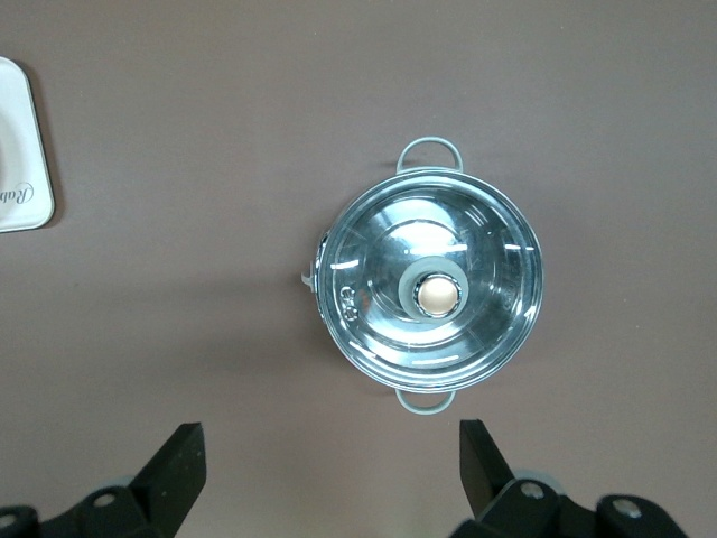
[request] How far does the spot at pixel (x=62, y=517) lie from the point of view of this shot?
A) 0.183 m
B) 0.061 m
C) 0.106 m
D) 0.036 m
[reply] C)
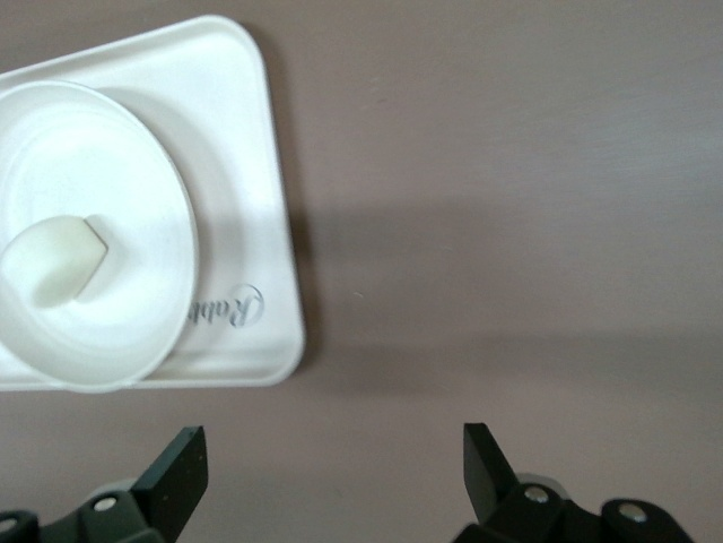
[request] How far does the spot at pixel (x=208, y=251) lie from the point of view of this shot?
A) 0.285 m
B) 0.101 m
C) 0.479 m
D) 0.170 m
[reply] A)
